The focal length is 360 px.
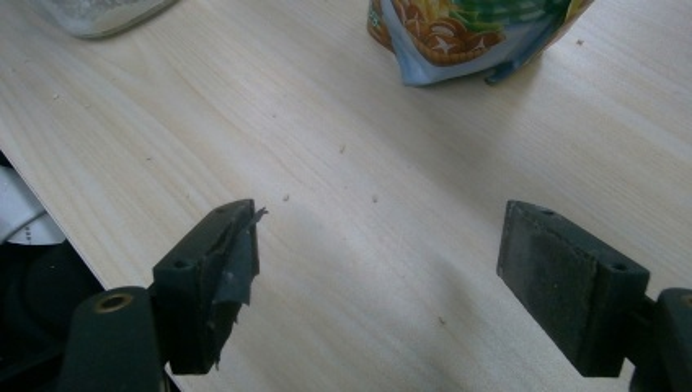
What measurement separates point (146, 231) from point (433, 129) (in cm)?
11.8

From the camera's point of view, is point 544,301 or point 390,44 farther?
point 390,44

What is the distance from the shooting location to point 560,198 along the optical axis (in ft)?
0.446

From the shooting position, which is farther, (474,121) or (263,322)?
(474,121)

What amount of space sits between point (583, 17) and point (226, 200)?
7.79 inches

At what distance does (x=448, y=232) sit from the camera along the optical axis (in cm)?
12.9

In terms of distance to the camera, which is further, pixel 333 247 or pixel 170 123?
pixel 170 123

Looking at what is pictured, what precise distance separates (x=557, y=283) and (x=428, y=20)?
0.099m

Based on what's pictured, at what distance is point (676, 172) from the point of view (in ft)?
0.466

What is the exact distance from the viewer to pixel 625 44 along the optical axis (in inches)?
6.83

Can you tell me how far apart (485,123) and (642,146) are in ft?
0.215

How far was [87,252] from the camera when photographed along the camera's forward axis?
124 mm

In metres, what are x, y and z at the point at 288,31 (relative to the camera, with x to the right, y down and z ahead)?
(-0.028, -0.080, 0.173)

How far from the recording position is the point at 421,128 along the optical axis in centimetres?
14.9

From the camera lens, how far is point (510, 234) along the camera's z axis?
0.093 meters

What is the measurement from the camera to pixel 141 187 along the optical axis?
135 mm

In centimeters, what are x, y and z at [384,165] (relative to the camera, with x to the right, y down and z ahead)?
(1.5, -1.2, 14.1)
